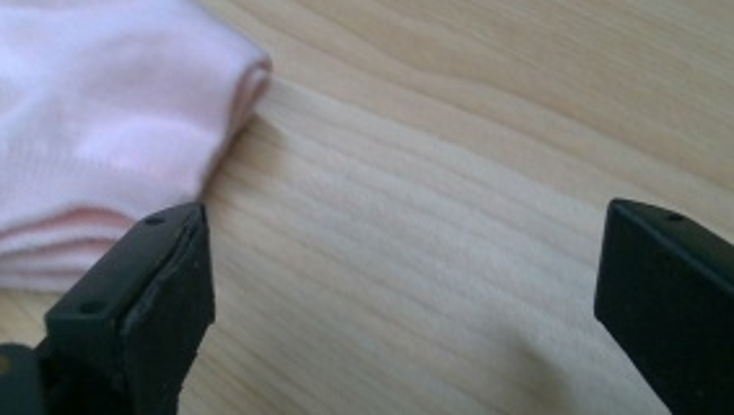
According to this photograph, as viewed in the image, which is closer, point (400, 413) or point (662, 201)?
point (400, 413)

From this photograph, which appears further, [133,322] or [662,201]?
[662,201]

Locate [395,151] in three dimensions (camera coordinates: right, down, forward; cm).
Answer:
(0.7, -1.4, 14.0)

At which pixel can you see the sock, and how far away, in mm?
(3,156), 114 mm

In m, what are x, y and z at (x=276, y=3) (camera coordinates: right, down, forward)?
(-0.027, -0.059, 0.162)

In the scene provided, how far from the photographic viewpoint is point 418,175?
137 mm

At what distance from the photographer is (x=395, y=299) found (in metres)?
0.123

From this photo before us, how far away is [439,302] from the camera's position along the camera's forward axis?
123 mm

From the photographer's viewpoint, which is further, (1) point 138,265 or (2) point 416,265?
(2) point 416,265

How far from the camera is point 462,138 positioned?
0.143m

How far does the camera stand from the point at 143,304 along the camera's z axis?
6.6 cm

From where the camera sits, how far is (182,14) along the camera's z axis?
124 mm

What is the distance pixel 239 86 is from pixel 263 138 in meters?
0.020

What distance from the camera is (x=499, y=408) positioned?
11.4cm

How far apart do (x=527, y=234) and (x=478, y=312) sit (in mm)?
23

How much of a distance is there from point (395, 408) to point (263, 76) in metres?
0.077

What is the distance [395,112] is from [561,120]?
0.043 meters

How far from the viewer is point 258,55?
4.91 inches
